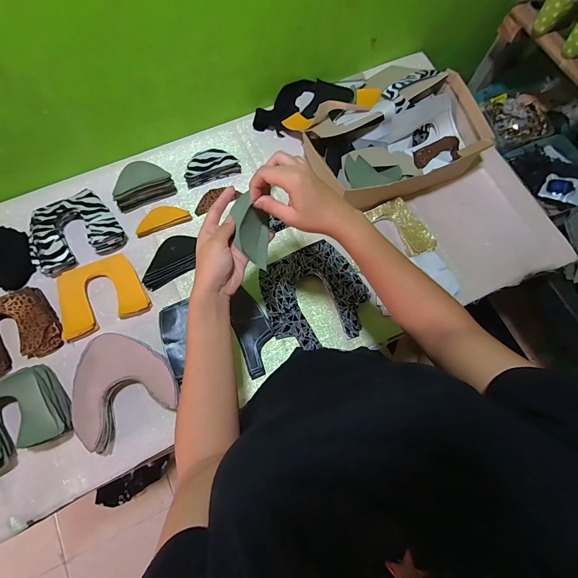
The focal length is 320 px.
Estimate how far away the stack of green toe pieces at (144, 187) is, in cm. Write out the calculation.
Edges: (112, 196), (171, 174)
Real span ≈ 12.6 cm
Apparent span = √((171 − 112)² + (196 − 174)²) = 63 px
Distance = focal length × real span / apparent span = 320 × 12.6 / 63 = 64.0 cm
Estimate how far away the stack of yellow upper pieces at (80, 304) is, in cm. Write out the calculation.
Edges: (62, 336), (150, 299)
Real span ≈ 17.9 cm
Apparent span = √((150 − 62)² + (336 − 299)²) = 95 px
Distance = focal length × real span / apparent span = 320 × 17.9 / 95 = 60.3 cm
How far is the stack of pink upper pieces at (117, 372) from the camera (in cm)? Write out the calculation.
Edges: (105, 333), (105, 454)
Real span ≈ 21.0 cm
Apparent span = 454 − 333 = 121 px
Distance = focal length × real span / apparent span = 320 × 21.0 / 121 = 55.5 cm
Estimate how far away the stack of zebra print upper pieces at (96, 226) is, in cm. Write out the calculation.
Edges: (32, 258), (119, 222)
Real span ≈ 18.4 cm
Apparent span = √((119 − 32)² + (258 − 222)²) = 94 px
Distance = focal length × real span / apparent span = 320 × 18.4 / 94 = 62.6 cm
